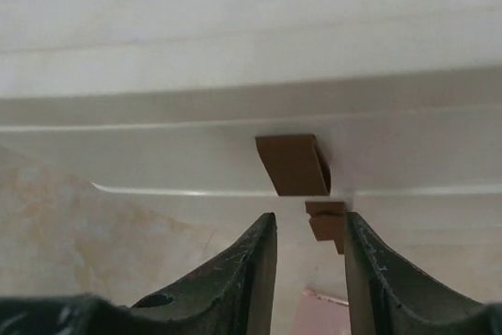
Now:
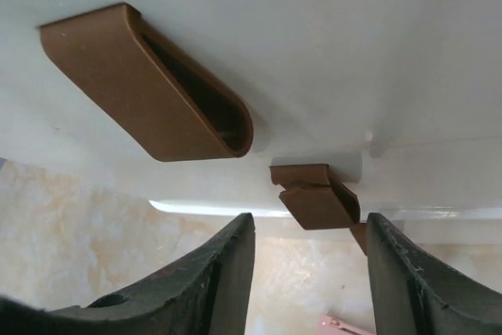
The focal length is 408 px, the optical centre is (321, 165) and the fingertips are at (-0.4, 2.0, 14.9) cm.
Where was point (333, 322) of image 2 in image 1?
[311, 293]
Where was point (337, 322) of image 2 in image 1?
[314, 293]
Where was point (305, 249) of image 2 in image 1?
[285, 238]
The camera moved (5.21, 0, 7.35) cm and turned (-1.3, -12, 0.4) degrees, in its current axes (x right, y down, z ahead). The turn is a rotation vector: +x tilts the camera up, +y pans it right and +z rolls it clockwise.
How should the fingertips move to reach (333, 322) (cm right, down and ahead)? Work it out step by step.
Same point in image 1: (311, 293)
Lens distortion: small
With the camera's turn undone = (311, 293) rotated by (1.3, 12, -0.4) degrees = (398, 285)
Shift in x = 398 − 333 = 65 px
Pixels from centre = 398 − 321 = 77 px
Depth = (focal length × move right − pixels from centre × move ahead) ÷ shift = (408 × 5.21 − 77 × 7.35) ÷ 65 = (2125.68 − 565.95) ÷ 65 = 1559.73 ÷ 65 = 24.0 cm
Right of the camera = (x − centre x) × depth ÷ focal length = (333 − 321) × 24.0 ÷ 408 = 0.7 cm
Down from the camera = (y − centre y) × depth ÷ focal length = (322 − 165) × 24.0 ÷ 408 = 9.2 cm
Offset = (right, down, depth) − fingertips = (0.7, 9.2, 24.0) − (-0.4, 2.0, 14.9) = (1.1, 7.2, 9.1) cm
Between the fingers? no
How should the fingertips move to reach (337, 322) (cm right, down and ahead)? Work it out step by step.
Same point in image 1: (314, 293)
Lens distortion: small
With the camera's turn undone = (314, 293) rotated by (1.3, 12, -0.4) degrees = (401, 285)
Shift in x = 401 − 337 = 64 px
Pixels from centre = 401 − 321 = 80 px
Depth = (focal length × move right − pixels from centre × move ahead) ÷ shift = (408 × 5.21 − 80 × 7.35) ÷ 64 = (2125.68 − 588) ÷ 64 = 1537.68 ÷ 64 = 24.0 cm
Right of the camera = (x − centre x) × depth ÷ focal length = (337 − 321) × 24.0 ÷ 408 = 0.9 cm
Down from the camera = (y − centre y) × depth ÷ focal length = (322 − 165) × 24.0 ÷ 408 = 9.2 cm
Offset = (right, down, depth) − fingertips = (0.9, 9.2, 24.0) − (-0.4, 2.0, 14.9) = (1.3, 7.2, 9.1) cm
Between the fingers? no
